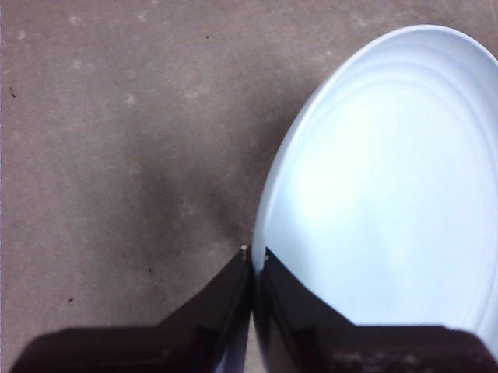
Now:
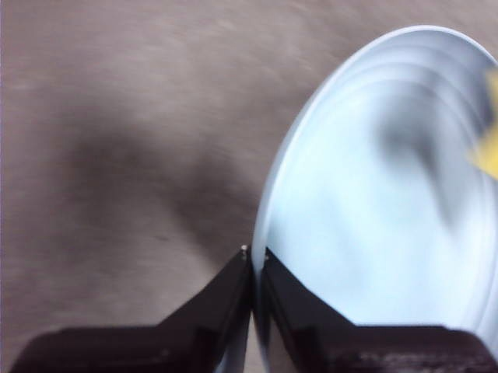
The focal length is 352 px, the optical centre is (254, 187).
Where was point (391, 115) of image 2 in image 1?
hidden
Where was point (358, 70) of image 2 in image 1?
moved
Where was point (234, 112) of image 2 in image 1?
hidden
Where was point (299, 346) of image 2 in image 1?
on the gripper
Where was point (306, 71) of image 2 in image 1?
hidden
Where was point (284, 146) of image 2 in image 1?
moved
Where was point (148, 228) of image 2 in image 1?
hidden
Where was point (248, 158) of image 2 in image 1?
hidden
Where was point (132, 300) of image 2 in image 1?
hidden
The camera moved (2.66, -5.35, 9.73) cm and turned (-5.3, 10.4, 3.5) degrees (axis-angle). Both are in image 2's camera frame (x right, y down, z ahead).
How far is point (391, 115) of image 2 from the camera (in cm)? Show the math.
Same point in image 1: hidden, so can't triangulate
Depth: about 18.1 cm
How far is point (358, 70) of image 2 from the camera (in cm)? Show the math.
Same point in image 1: it moved, so can't triangulate
Depth: about 15.9 cm
